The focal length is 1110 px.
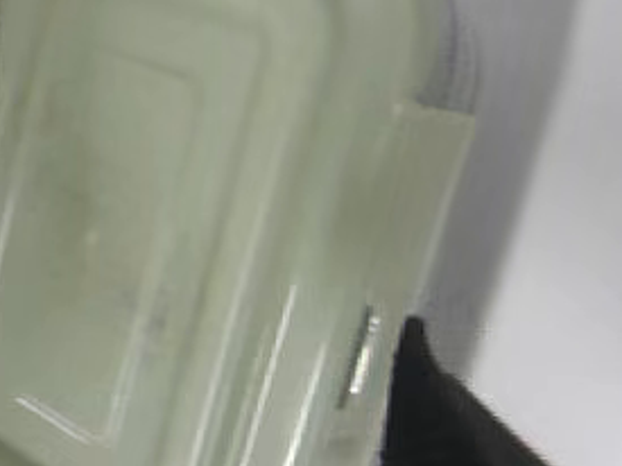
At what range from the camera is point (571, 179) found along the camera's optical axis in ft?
0.719

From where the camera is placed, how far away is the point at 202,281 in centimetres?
19.0

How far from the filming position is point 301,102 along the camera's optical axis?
0.178m

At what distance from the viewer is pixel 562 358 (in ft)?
0.722

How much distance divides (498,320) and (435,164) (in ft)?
0.180

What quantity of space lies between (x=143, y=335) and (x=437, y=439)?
105 mm

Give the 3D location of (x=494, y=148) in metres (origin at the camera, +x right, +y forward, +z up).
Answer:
(0.036, 0.228, 0.017)

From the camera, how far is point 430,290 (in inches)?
9.26

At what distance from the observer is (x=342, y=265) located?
0.180m

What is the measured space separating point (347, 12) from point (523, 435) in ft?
0.314

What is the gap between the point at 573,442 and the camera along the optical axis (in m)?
0.219

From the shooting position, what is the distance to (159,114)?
7.68 inches

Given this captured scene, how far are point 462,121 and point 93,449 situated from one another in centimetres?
9.0

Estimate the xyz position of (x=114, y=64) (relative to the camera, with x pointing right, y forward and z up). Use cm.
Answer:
(-3.6, 20.0, 3.1)

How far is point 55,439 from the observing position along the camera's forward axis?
210mm

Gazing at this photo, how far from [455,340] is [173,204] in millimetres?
71

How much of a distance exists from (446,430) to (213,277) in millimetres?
91

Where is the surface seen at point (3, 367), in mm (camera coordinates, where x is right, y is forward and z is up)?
(-61, 217, -27)
